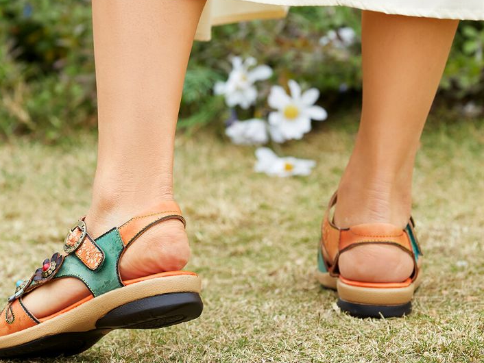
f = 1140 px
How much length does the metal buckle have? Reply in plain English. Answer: My estimate is 1.3 inches.
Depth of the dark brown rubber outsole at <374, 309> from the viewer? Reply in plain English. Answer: It's about 46.9 inches away.
